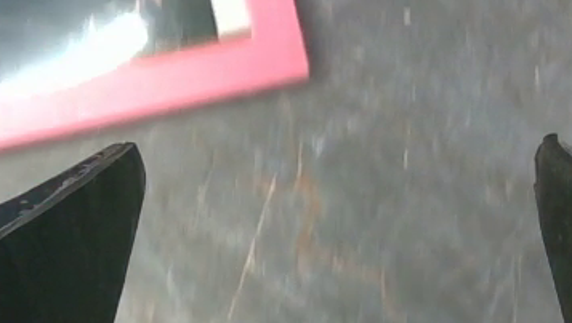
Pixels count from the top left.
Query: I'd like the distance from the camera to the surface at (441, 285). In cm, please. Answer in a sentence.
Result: The distance from the camera to the surface at (441, 285) is 30 cm.
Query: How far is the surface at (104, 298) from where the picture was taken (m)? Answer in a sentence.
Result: Along the camera's viewing axis, the surface at (104, 298) is 0.13 m out.
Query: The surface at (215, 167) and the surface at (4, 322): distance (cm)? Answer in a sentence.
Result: The surface at (215, 167) and the surface at (4, 322) sit about 21 cm from each other.
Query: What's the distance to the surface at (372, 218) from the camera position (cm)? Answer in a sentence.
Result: Measured from the camera, the surface at (372, 218) is 30 cm away.
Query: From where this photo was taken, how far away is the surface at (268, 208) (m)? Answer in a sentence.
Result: The surface at (268, 208) lies at roughly 0.30 m from the camera.
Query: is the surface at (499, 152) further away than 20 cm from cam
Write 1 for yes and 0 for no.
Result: 1
